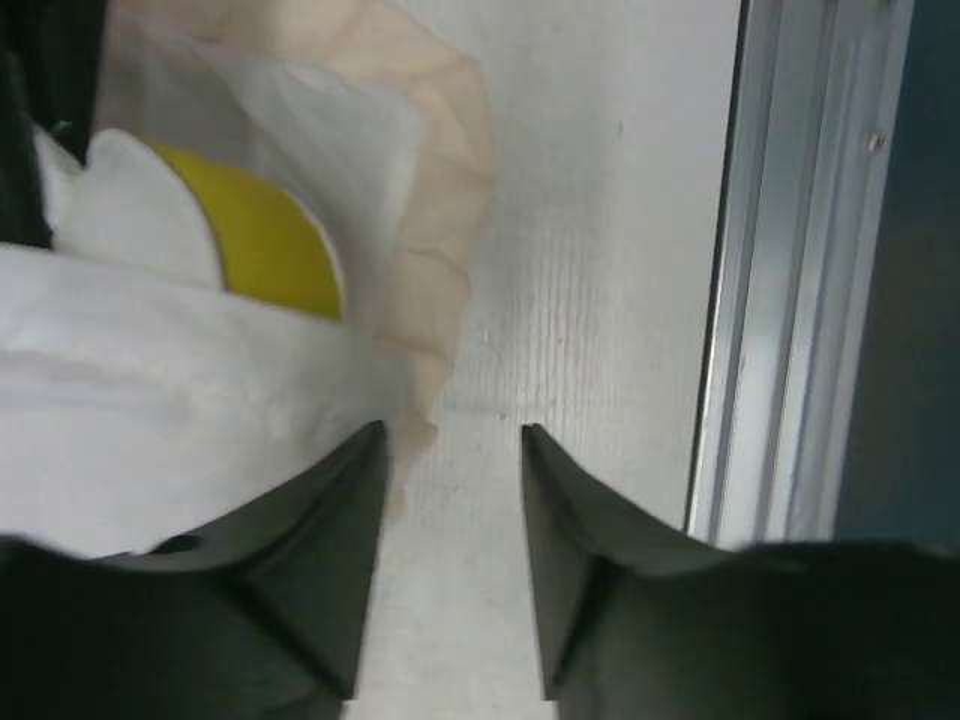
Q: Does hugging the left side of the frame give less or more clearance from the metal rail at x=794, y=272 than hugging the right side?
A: More.
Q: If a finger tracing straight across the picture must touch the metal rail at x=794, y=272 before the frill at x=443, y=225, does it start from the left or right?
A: Right.
